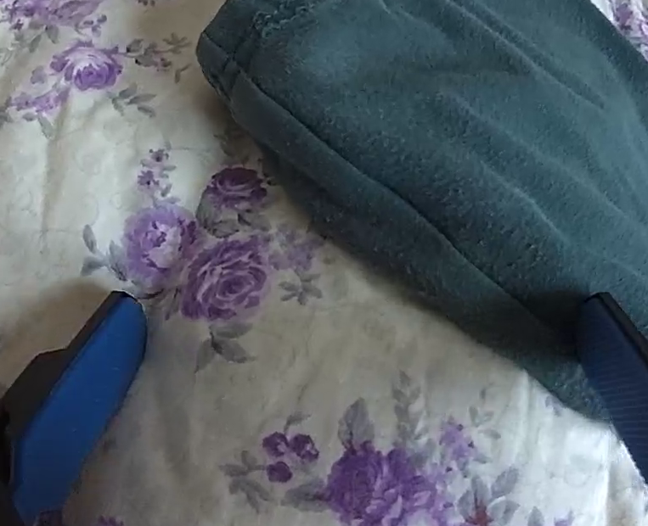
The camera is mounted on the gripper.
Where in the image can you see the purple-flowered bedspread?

(26, 23)

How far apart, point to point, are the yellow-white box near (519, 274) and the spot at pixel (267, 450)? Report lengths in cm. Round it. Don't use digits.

not in the image

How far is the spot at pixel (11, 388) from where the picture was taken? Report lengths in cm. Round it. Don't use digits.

eight centimetres

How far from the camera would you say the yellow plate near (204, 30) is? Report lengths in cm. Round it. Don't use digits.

yellow plate not visible

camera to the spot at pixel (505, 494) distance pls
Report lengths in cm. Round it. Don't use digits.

ten centimetres

